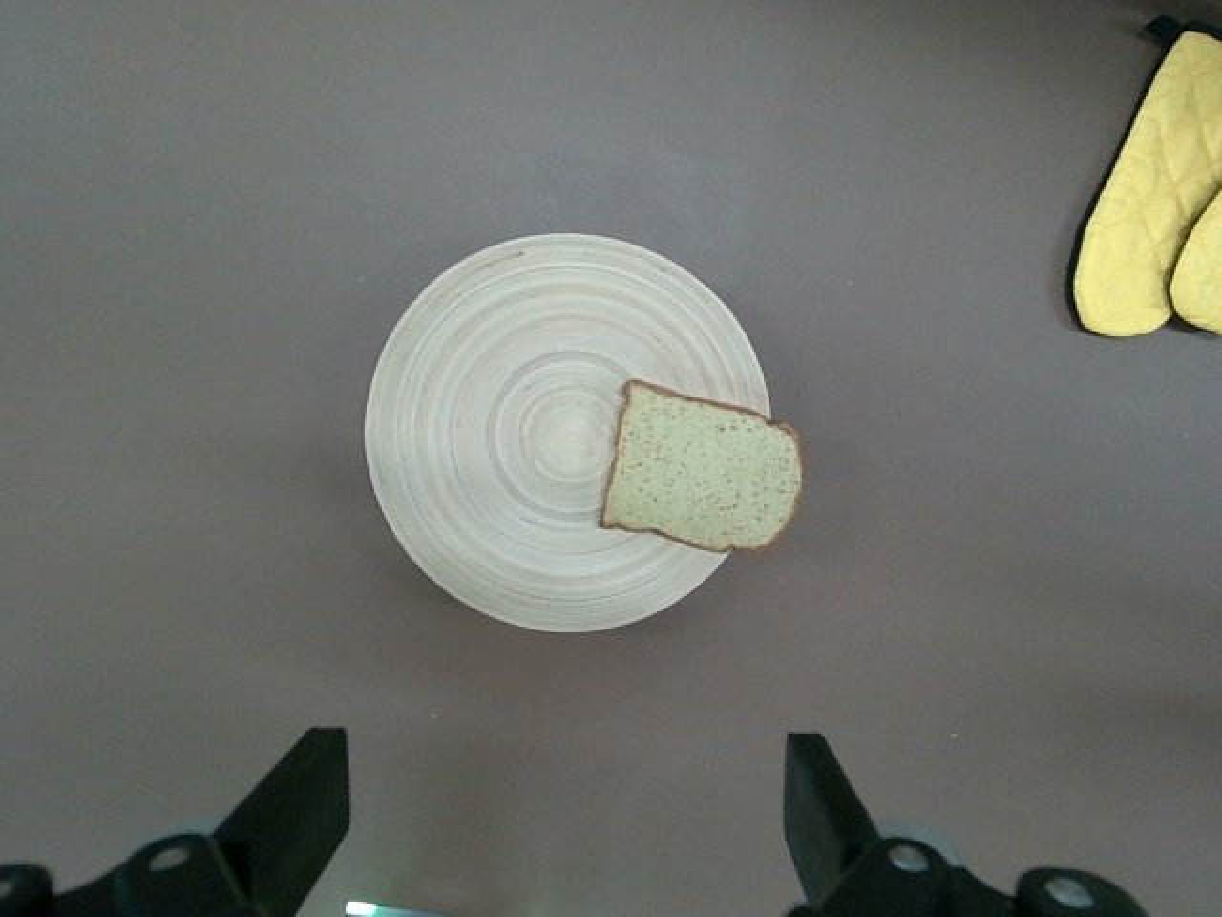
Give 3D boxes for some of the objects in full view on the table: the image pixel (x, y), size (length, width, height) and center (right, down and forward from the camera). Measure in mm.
- white round plate: [495, 402]; [290, 273, 36]; [-38, -17, 565] mm

